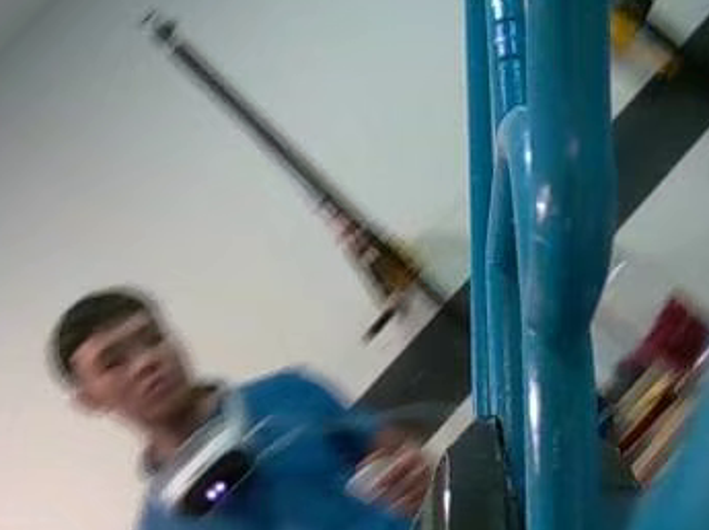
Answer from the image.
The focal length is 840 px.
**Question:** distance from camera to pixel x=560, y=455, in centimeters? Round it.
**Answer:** 6 cm

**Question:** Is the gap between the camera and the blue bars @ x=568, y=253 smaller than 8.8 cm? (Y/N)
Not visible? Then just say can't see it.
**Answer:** Y

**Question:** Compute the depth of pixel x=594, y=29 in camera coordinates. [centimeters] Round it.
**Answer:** 6 cm

